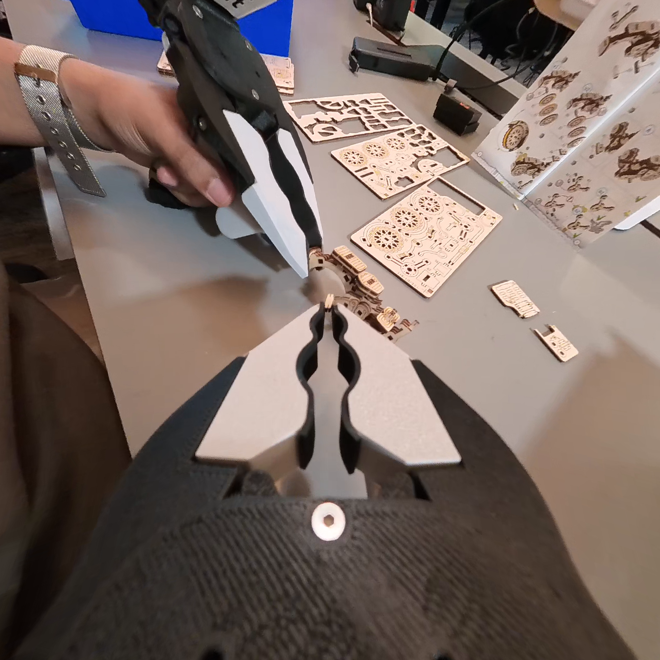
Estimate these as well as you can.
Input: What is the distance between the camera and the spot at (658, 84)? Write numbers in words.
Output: Two hundred forty-five millimetres
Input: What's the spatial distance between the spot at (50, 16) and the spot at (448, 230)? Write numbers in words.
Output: Five hundred eighty-six millimetres
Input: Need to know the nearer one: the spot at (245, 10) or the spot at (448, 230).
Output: The spot at (245, 10)
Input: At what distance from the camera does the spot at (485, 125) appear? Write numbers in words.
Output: Four hundred twenty-one millimetres
